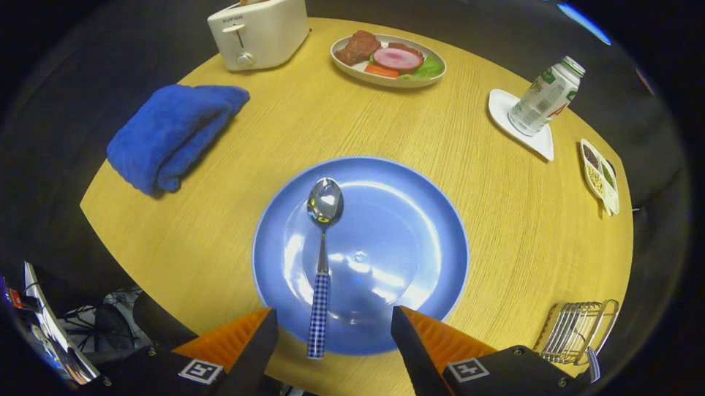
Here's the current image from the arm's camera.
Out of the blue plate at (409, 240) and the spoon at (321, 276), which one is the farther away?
The blue plate.

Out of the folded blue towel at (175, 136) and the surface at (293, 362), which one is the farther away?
The folded blue towel at (175, 136).

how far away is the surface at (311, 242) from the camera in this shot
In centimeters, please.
Approx. 22.4 centimeters.

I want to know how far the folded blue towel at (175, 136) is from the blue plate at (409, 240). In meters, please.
Approx. 0.298 meters.

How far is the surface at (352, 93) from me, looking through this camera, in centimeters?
Approx. 34.1 centimeters.

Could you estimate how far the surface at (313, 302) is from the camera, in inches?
Approx. 7.1 inches.

